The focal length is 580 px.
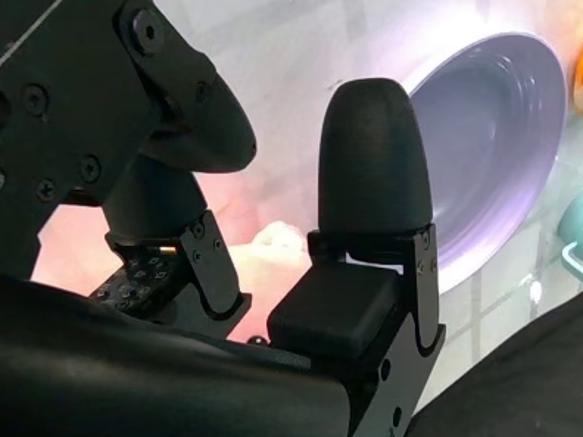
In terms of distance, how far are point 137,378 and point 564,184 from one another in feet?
1.741

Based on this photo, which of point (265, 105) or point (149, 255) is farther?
point (265, 105)

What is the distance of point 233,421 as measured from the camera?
0.070 m

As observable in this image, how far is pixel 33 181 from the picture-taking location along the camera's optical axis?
7.5cm

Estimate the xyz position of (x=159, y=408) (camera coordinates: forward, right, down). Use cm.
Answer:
(6.4, -1.4, 2.1)

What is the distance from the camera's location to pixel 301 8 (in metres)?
0.279

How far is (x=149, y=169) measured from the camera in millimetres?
130

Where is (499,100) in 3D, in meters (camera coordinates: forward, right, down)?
(0.385, 0.141, -0.080)

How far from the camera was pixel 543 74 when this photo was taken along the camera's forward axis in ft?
1.183

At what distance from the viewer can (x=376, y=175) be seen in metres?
0.132

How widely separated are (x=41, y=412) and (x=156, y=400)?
0.038ft

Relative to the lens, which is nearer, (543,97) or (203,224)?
(203,224)

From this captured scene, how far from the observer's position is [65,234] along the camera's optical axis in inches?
10.58

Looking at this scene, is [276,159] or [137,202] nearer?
[137,202]

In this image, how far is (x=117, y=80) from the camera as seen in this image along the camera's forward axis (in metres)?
0.087

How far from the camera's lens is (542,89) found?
1.226 feet

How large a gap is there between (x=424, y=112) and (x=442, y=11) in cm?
5.9

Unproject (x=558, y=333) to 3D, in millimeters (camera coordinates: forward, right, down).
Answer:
(948, 462, 198)

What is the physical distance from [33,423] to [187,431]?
0.016 meters

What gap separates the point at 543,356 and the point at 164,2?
0.882m

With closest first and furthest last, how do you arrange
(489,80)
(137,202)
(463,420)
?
1. (137,202)
2. (489,80)
3. (463,420)

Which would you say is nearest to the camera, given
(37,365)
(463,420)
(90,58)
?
(37,365)

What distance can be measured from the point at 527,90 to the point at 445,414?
2.056 ft
